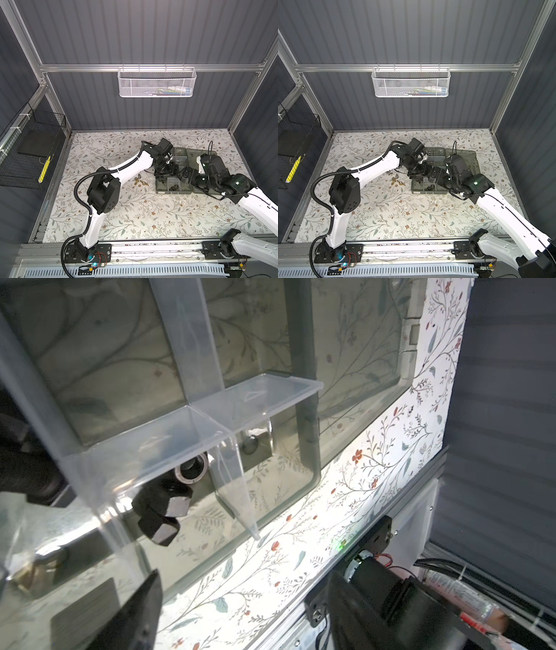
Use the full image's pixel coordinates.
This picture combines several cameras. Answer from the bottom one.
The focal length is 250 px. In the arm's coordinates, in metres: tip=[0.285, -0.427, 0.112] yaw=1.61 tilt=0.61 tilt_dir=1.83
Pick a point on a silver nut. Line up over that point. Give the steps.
Silver nut: at (193, 469)
Spot straight below the gripper: (177, 503)
Gap right in the picture ≈ 0.017 m
Gap up in the picture ≈ 0.011 m
Picture right, in the arm's axes = (cos(yaw), sin(yaw)) = (cos(1.61), sin(1.61)) = (-0.039, 0.999)
Picture up, in the arm's axes = (-sin(yaw), cos(yaw)) = (-0.999, -0.039)
Move = gap right × picture right + gap up × picture up = 0.017 × (-0.039, 0.999) + 0.011 × (-0.999, -0.039) = (-0.012, 0.017) m
Goal = tip + move = (0.285, -0.427) + (-0.012, 0.017) = (0.273, -0.410) m
Length of the move = √((-0.012)² + 0.017²) = 0.021 m
Lined up already (within 0.02 m)? 0.021 ≥ 0.02, so no
